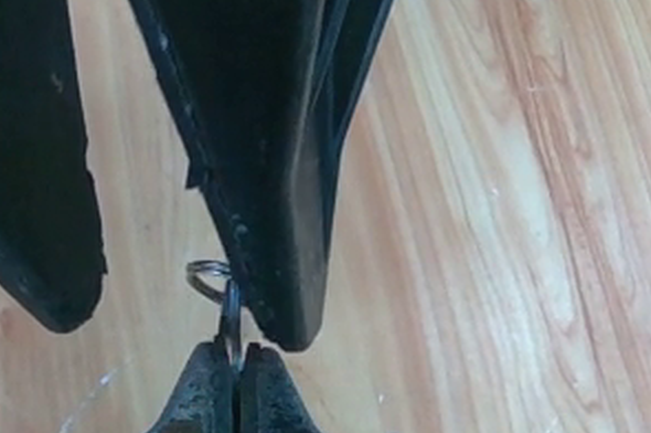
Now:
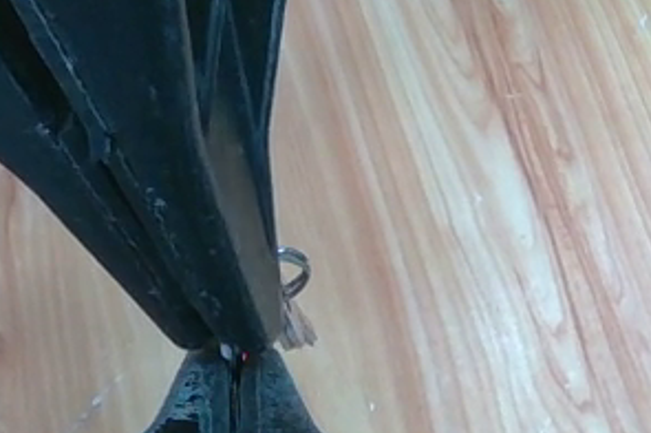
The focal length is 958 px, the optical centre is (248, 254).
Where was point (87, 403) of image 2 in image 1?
[95, 382]
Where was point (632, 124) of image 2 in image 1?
out of view
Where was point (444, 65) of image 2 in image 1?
[466, 53]
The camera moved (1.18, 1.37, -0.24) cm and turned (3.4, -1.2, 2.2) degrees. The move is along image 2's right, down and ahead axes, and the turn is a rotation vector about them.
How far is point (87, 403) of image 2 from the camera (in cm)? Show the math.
In image 1: (95, 382)
Lens distortion: small
Corrected for the turn = (95, 382) rotated by (-3.4, 1.2, -2.2) degrees = (120, 445)
Disparity in y = 445 − 403 = 42 px
Pixels from centre = 445 − 254 = 191 px
Depth = (focal length × move down − pixels from centre × move ahead) / disparity = (958 × 1.37 − 191 × (-0.24)) / 42 = (1312.46 − (-45.84)) / 42 = 1358.3 / 42 = 32.3 cm
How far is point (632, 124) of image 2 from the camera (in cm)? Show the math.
In image 1: out of view, so can't triangulate
Estimated depth ≈ 32.0 cm
